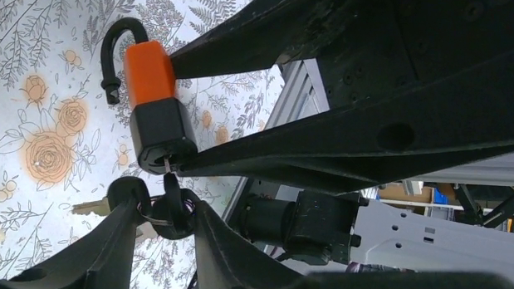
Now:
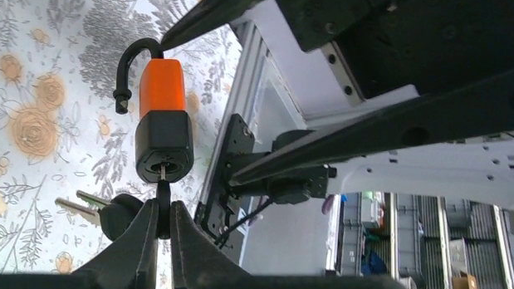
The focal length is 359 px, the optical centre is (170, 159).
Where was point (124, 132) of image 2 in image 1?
hidden
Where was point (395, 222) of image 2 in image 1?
hidden
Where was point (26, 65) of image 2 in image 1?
[51, 87]
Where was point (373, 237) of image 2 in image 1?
hidden
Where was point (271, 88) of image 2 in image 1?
hidden
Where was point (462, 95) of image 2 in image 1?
moved
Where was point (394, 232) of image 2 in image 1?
hidden
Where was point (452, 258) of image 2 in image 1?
out of view
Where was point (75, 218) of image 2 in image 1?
hidden
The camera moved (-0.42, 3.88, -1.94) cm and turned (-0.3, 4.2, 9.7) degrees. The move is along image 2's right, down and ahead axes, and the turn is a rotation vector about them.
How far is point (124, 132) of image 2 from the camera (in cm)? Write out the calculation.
In image 1: hidden, so can't triangulate
Depth ~ 38.4 cm
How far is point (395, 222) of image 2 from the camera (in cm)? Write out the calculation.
In image 1: hidden, so can't triangulate
Depth ~ 332.8 cm
